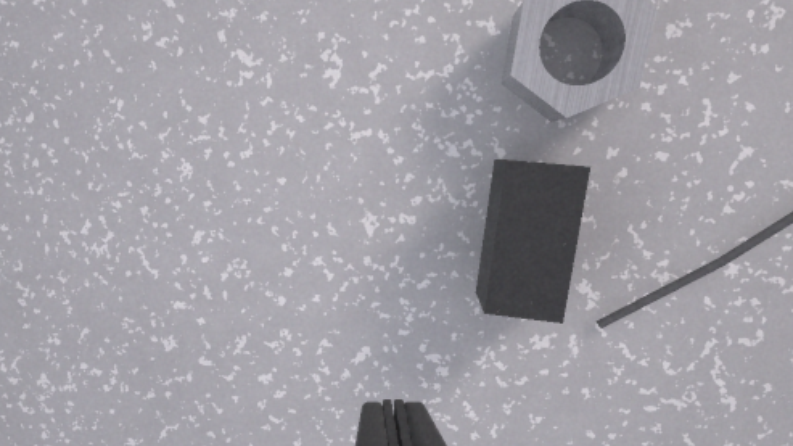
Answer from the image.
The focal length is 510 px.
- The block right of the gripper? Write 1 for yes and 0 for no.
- 1
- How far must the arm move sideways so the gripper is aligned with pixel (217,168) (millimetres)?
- 63mm left
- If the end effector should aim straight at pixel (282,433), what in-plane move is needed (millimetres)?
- 39mm left, then 58mm down
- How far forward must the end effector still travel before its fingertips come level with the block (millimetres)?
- 47mm
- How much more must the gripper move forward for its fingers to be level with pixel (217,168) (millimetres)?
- 90mm
